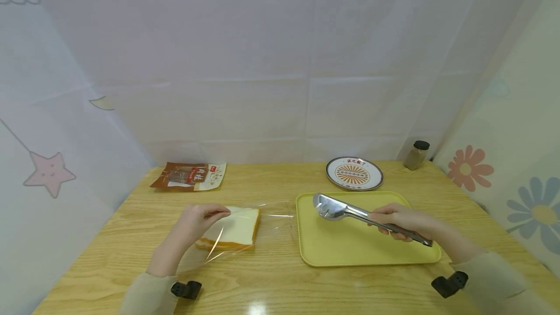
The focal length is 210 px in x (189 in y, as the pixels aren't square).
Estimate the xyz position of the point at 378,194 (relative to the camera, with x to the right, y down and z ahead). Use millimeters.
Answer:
(261, 116, 589)

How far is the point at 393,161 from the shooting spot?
73.4 centimetres

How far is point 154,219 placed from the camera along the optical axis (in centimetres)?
51.7

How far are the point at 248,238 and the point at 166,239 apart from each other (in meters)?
0.160

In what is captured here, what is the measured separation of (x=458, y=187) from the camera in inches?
25.11

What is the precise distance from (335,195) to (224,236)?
30.6cm

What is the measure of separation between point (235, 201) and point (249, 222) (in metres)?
0.108

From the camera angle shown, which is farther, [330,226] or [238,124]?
[238,124]

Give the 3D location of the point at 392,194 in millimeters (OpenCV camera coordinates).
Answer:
(301, 116, 590)

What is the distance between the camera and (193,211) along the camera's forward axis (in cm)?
37.5

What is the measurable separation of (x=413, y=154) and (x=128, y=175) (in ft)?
2.865

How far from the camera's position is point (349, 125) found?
0.632 meters

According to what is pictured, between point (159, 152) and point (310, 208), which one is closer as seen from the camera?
point (310, 208)

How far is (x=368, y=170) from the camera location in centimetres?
68.6

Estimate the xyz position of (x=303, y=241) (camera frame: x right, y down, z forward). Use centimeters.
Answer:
(3.8, 21.3, 47.3)

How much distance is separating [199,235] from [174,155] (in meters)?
0.392

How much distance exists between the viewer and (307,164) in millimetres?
705

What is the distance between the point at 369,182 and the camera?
2.071 feet

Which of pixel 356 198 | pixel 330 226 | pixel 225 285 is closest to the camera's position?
pixel 225 285

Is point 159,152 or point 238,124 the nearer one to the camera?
point 238,124

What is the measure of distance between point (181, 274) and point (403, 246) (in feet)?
1.558

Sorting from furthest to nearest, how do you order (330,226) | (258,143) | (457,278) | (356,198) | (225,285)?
1. (258,143)
2. (356,198)
3. (330,226)
4. (225,285)
5. (457,278)

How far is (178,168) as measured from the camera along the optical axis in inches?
26.52
